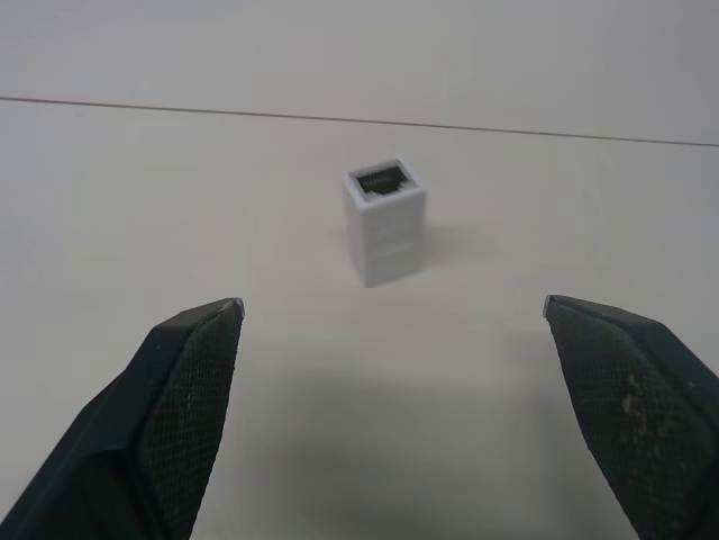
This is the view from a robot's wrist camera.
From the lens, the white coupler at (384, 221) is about 13 centimeters away.
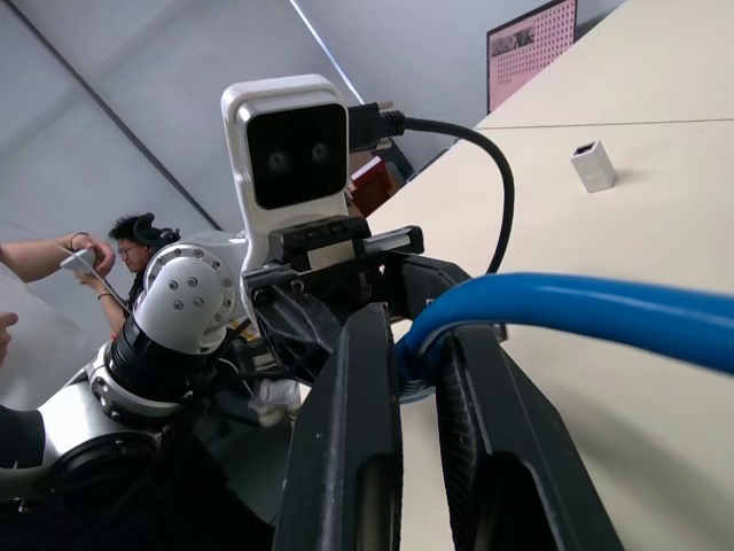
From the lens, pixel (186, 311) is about 25 centimeters away.
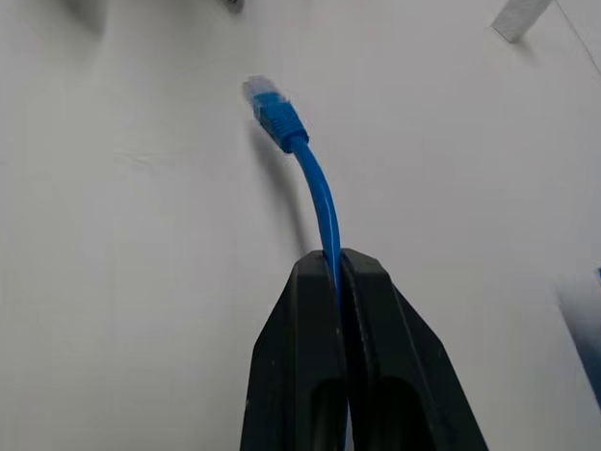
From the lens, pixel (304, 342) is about 6 centimeters away.
